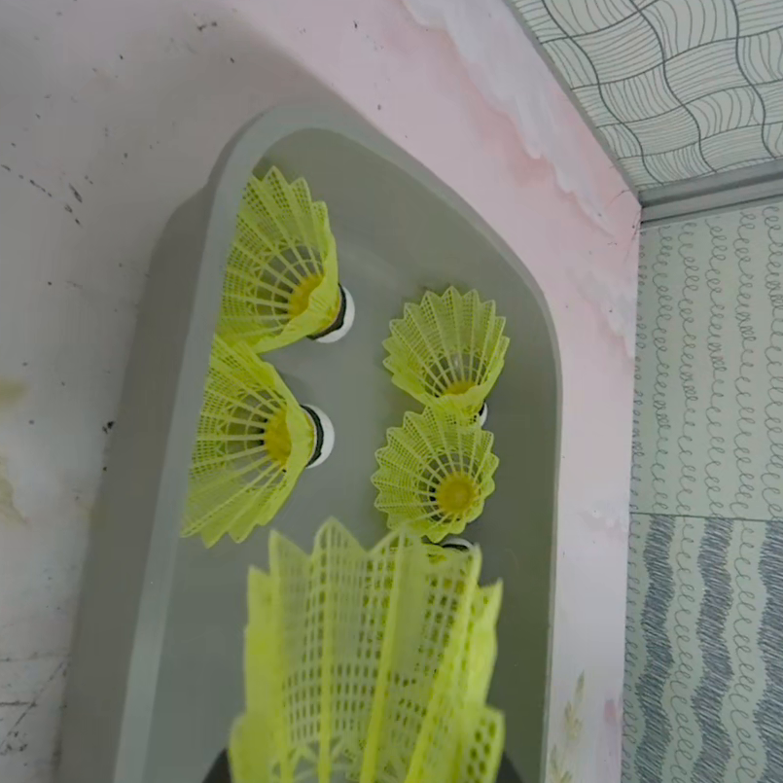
In the real world, how wide is the neon yellow shuttlecock at 448,341?
about 6.3 cm
